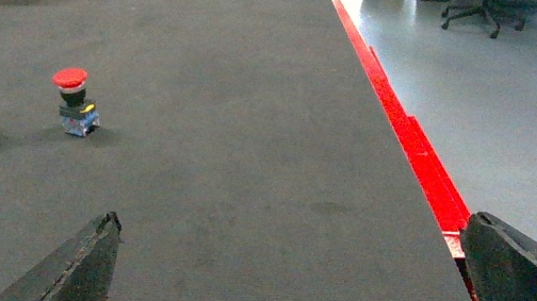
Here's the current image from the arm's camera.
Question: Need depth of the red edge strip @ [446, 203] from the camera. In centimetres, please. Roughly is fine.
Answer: 44 cm

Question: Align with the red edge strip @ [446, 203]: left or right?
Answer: Right

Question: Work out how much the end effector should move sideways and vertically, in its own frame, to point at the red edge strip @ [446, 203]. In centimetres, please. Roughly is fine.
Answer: Right by 19 cm; down by 22 cm

